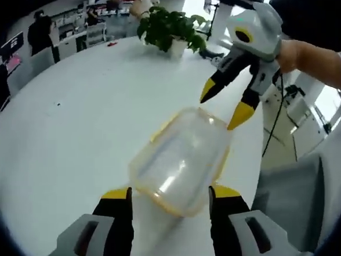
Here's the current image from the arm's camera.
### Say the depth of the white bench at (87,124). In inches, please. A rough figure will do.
About 10 inches.

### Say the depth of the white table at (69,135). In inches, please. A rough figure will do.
About 9 inches.

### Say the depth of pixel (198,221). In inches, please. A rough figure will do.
About 7 inches.

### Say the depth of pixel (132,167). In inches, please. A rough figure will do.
About 8 inches.

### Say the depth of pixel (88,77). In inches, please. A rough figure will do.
About 15 inches.

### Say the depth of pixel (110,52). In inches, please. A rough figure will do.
About 22 inches.

